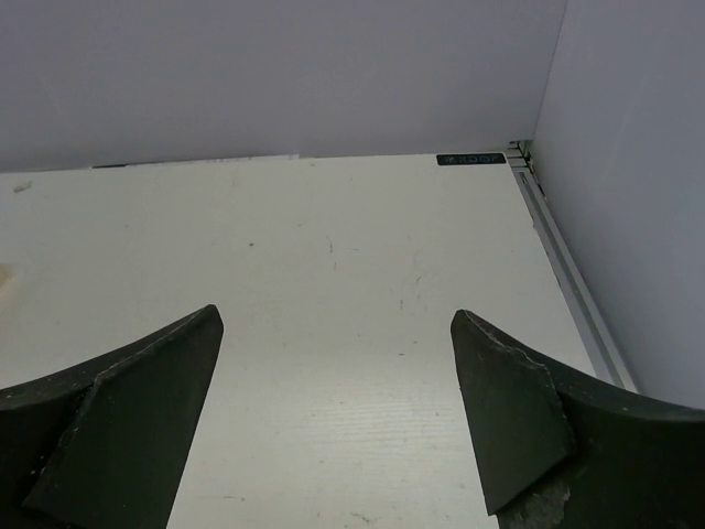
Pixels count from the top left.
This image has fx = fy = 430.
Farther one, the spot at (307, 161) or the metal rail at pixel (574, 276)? The spot at (307, 161) is further.
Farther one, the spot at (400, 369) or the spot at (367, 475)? The spot at (400, 369) is further.
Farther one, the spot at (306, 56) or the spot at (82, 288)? The spot at (306, 56) is further.
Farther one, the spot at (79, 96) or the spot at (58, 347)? The spot at (79, 96) is further.
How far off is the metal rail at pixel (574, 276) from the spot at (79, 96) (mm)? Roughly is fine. Straight line: 812 mm.
